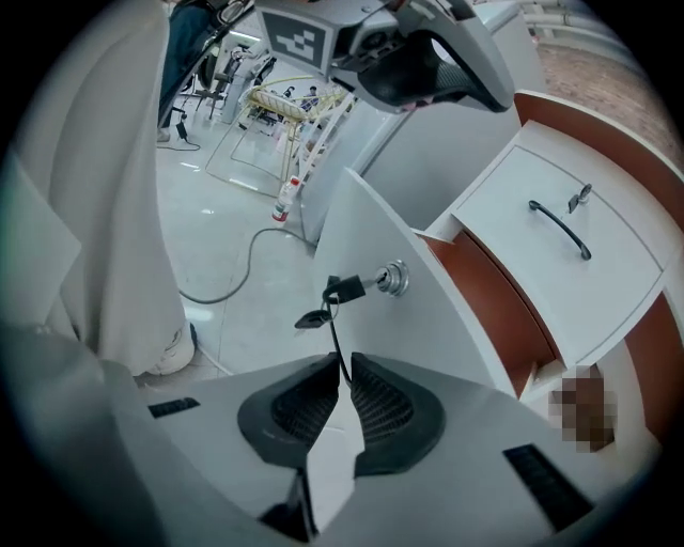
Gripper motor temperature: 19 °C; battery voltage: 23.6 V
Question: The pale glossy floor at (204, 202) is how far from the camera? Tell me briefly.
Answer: 0.518 m.

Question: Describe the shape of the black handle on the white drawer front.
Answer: A long, thin, slightly curved bar

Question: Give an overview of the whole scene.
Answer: A gripper is in front of a white cabinet with reddish-brown inner surfaces, and keys hang from a lock on its open door or drawer. Someone in pale clothing stands on the left on a shiny floor. Behind are a pale yellow frame, a bottle with a red cap and other equipment in a bright room.

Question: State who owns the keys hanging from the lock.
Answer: Can't tell from the photo

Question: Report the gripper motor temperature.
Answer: 19 °C

